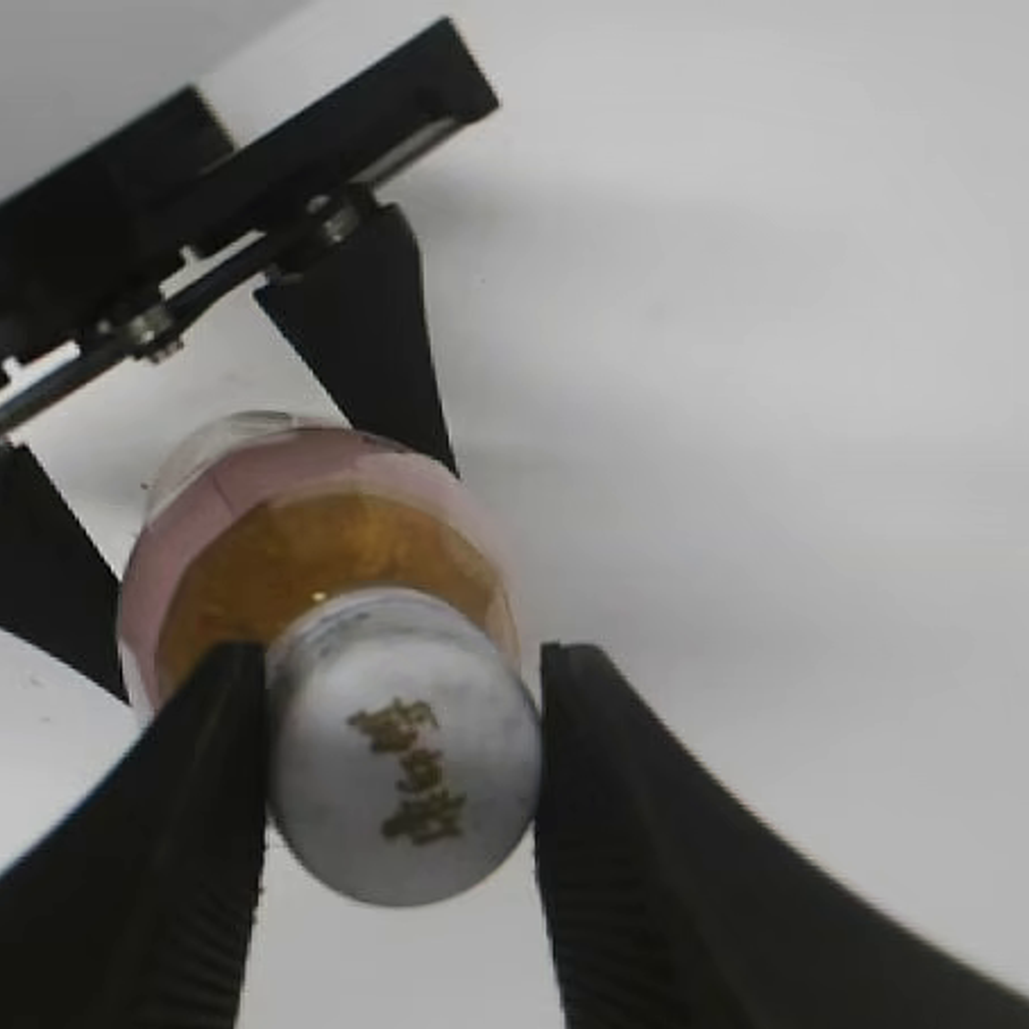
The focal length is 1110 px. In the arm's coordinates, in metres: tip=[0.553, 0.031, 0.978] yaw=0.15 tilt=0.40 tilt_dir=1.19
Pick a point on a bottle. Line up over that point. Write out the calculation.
Bottle: pixel (318, 542)
Spot straight below the gripper: (407, 736)
Gap right in the image ≈ -0.005 m
Gap up in the image ≈ 0.018 m
Image right, in the arm's axes = (cos(yaw), sin(yaw)) = (cos(0.15), sin(0.15)) = (0.989, 0.149)
Image up, in the arm's axes = (-sin(yaw), cos(yaw)) = (-0.149, 0.989)
Move = gap right · image right + gap up · image up = -0.005 · (0.989, 0.149) + 0.018 · (-0.149, 0.989) = (-0.008, 0.017) m
New position = tip + move = (0.553, 0.031) + (-0.008, 0.017) = (0.545, 0.048) m
Distance to move = √((-0.008)² + 0.017²) = 0.019 m
Lined up before the move (within 0.02 m)? 0.019 < 0.02, so yes
